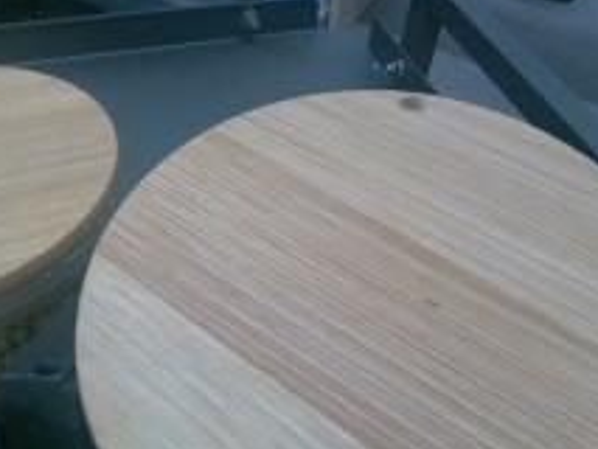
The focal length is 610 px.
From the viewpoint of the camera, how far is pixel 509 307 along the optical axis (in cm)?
7.0

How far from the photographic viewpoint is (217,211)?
7.9 centimetres

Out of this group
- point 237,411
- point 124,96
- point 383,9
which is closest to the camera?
point 237,411

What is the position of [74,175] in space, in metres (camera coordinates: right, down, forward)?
(-0.040, -0.009, 0.111)

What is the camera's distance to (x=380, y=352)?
0.217ft

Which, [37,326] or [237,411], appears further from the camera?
[37,326]

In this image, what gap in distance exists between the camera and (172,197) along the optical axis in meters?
0.081

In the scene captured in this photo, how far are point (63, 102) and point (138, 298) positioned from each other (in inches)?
2.77

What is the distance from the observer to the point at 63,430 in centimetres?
7.2

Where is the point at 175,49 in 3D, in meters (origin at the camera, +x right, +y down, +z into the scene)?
(-0.057, -0.081, 0.288)

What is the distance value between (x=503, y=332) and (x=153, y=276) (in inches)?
1.62

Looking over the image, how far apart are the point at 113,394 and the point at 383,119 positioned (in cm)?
5.3

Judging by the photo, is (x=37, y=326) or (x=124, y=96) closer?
(x=37, y=326)

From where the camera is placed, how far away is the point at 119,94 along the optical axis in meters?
0.263

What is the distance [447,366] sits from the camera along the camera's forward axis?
6.5 centimetres

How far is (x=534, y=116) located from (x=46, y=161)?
6.01 inches

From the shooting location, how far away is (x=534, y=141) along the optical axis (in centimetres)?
8.6

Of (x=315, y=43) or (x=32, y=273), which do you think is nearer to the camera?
(x=32, y=273)

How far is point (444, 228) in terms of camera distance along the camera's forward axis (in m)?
0.077

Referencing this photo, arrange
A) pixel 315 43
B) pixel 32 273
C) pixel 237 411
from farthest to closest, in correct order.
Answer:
1. pixel 315 43
2. pixel 32 273
3. pixel 237 411

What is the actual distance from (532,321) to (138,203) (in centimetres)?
5.1

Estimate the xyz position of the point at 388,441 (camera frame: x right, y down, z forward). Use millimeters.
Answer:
(9, 22, 60)
